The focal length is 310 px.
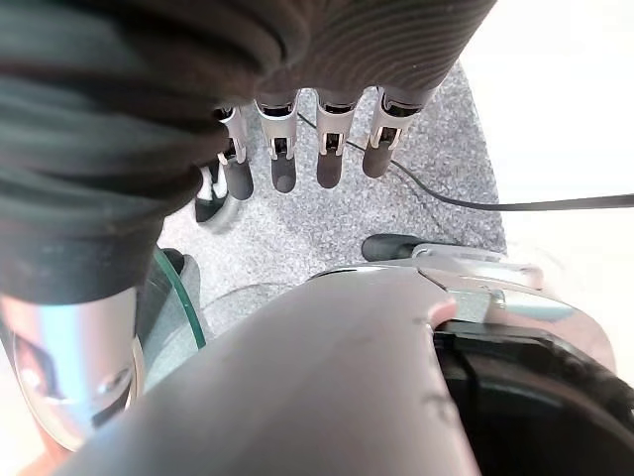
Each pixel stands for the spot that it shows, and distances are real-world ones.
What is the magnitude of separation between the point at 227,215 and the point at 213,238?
0.220 ft

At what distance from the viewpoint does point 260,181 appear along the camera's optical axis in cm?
72.3

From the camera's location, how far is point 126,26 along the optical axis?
41 millimetres

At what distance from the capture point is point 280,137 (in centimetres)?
14.2

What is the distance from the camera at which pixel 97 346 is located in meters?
0.061

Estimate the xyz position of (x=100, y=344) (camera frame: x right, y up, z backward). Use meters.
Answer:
(-0.040, -0.018, -0.061)

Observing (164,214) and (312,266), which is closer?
(164,214)

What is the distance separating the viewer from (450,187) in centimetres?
61.8

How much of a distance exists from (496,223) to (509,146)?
0.484 feet

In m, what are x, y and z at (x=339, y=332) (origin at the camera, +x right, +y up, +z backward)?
(0.008, -0.018, -0.071)

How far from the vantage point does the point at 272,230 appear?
0.721 meters

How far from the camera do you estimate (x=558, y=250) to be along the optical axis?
1.914ft

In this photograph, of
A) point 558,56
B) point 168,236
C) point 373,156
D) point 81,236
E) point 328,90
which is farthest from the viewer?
point 168,236

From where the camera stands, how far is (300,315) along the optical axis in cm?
7.4

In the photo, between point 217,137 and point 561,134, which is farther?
point 561,134

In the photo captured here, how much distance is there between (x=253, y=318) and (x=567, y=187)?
0.721m

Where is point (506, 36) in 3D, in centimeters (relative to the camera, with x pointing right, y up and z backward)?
(38.4, 40.8, -58.5)

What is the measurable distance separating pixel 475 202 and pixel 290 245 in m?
0.387

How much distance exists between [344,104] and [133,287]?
3.81 inches

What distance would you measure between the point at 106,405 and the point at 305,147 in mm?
665

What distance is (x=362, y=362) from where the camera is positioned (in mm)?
62

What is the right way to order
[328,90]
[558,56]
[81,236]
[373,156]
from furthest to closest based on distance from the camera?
[558,56] > [373,156] > [328,90] > [81,236]

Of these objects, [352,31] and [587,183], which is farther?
[587,183]
